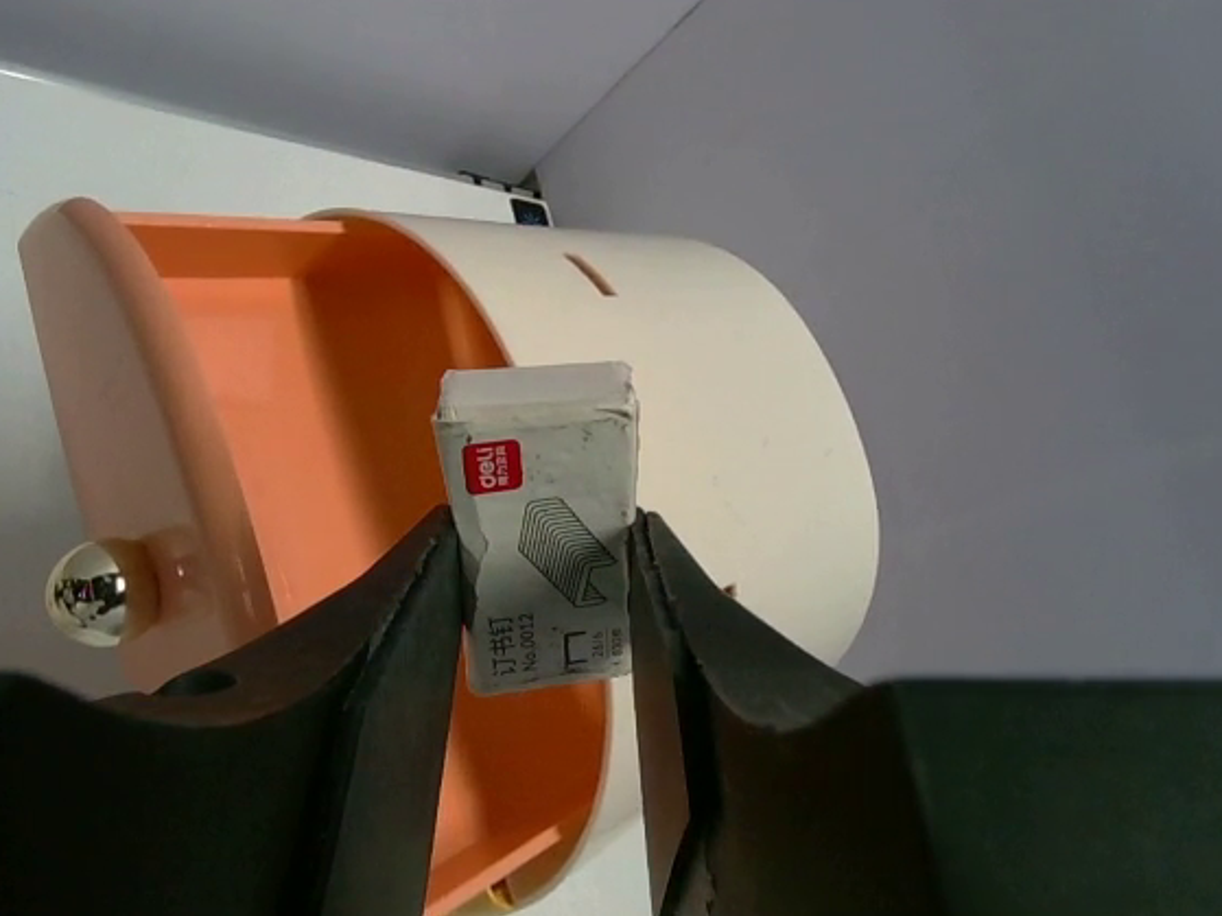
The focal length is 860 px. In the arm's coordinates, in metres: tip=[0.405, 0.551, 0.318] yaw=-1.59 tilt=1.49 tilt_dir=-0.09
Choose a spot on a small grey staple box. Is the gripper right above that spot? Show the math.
Small grey staple box: at (534, 444)
Where the gripper would land: (548, 530)
Error right in the image ≈ -0.019 m
Error up in the image ≈ 0.000 m
Image right, in the arm's axes = (cos(yaw), sin(yaw)) = (cos(-1.59), sin(-1.59)) = (-0.019, -1.000)
Image up, in the arm's axes = (-sin(yaw), cos(yaw)) = (1.000, -0.019)
Move = error right * image right + error up * image up = -0.019 * (-0.019, -1.000) + 0.000 * (1.000, -0.019) = (0.000, 0.019) m
Target = tip + move = (0.405, 0.551) + (0.000, 0.019) = (0.405, 0.570) m
Length of the move = sqrt(0.000^2 + 0.019^2) = 0.019 m
Lined up (within 0.02 m)? 0.019 < 0.02, so yes
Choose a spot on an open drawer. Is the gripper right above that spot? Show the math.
Open drawer: at (322, 401)
Where the gripper would land: (548, 530)
Error right in the image ≈ -0.008 m
Error up in the image ≈ 0.082 m
Image right, in the arm's axes = (cos(yaw), sin(yaw)) = (cos(-1.59), sin(-1.59)) = (-0.019, -1.000)
Image up, in the arm's axes = (-sin(yaw), cos(yaw)) = (1.000, -0.019)
Move = error right * image right + error up * image up = -0.008 * (-0.019, -1.000) + 0.082 * (1.000, -0.019) = (0.082, 0.006) m
Target = tip + move = (0.405, 0.551) + (0.082, 0.006) = (0.487, 0.557) m
Length of the move = sqrt(0.082^2 + 0.006^2) = 0.082 m
Lined up (within 0.02 m)? 0.082 >= 0.02, so no
